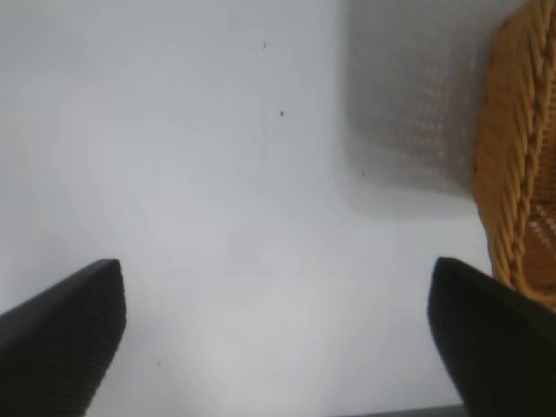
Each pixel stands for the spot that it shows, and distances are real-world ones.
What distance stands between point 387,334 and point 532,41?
23.2cm

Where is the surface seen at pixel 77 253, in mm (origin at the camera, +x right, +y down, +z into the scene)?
(-131, 37, 293)

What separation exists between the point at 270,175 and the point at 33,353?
217mm

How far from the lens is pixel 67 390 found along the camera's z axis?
0.311 ft

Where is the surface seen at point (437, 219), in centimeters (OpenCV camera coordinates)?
(11.1, 1.7, 31.9)

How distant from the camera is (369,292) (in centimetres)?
33.4

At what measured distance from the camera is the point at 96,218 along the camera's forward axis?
11.26 inches

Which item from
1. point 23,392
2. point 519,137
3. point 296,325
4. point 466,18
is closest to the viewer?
point 23,392

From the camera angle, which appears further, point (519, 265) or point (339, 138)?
point (339, 138)

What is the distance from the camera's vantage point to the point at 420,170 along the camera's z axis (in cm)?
30.5

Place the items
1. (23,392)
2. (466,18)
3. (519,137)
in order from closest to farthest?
(23,392)
(519,137)
(466,18)

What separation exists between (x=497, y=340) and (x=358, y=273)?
236mm

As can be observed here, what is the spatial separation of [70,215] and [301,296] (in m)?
0.164

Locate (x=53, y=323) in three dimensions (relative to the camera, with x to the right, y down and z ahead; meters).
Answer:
(-0.044, 0.025, 0.089)

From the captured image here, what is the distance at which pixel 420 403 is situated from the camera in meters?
0.382

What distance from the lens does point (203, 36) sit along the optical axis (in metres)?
0.259

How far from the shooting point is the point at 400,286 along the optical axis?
0.335 metres

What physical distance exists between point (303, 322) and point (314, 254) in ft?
0.187

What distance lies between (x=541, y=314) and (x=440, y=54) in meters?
0.226

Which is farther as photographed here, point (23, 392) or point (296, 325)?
point (296, 325)

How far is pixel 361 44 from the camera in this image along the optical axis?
0.273 m

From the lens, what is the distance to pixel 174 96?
0.267 meters

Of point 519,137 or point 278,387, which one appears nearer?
point 519,137
